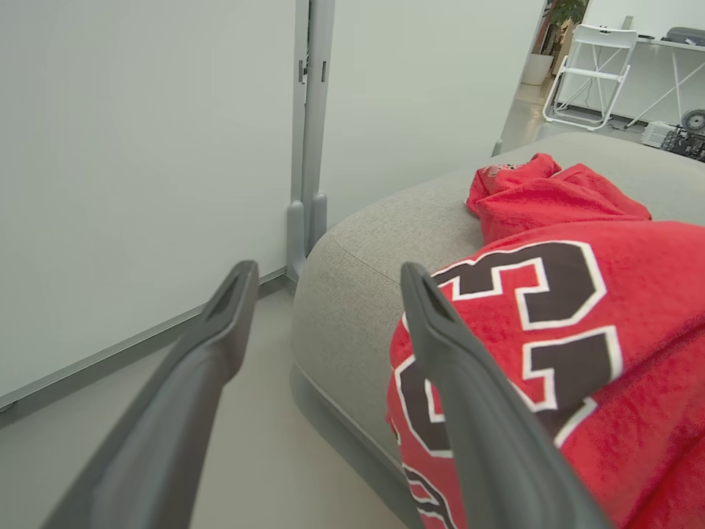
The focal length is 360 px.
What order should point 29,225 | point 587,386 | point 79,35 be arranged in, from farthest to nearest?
point 29,225
point 79,35
point 587,386

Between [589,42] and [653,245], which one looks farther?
[589,42]

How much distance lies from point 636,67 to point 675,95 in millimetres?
383

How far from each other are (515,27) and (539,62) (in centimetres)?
381.1

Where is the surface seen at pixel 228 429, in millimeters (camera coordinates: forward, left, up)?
(568, 197, -266)

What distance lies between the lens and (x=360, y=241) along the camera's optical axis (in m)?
0.451

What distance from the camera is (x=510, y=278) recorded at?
0.528ft

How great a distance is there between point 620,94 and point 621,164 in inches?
127.37

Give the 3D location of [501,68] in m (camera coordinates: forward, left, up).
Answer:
(1.153, -0.476, 0.626)

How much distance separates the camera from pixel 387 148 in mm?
904

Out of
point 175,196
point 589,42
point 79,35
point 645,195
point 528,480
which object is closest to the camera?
point 528,480

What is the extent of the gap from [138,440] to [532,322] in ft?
0.456

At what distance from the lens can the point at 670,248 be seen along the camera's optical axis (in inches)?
5.56

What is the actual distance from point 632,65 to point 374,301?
3919 millimetres

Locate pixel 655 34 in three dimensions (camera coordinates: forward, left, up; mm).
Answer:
(2888, -2445, 1855)

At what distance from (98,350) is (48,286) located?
15.2 cm

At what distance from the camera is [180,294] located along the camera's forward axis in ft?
2.063

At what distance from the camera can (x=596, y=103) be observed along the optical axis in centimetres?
330.7

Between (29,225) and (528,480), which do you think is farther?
(29,225)

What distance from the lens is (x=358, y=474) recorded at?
0.547 metres

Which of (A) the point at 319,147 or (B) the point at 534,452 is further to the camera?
(A) the point at 319,147

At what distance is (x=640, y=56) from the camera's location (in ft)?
9.831

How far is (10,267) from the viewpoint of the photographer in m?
0.404
